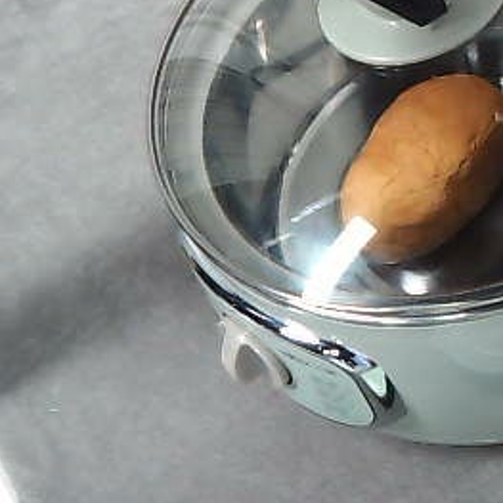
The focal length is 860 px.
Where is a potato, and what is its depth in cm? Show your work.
Pixel: (437, 153)
Edge pixels: (370, 222), (500, 92)
Apparent size = √((500 - 370)² + (222 - 92)²) = 184 px
Real size ≈ 8.0 cm
Depth = focal length × real size / apparent size = 860 × 8.0 / 184 = 37.4 cm
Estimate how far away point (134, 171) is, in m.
0.55
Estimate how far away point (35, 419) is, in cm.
49.0
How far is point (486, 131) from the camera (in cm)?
36.6
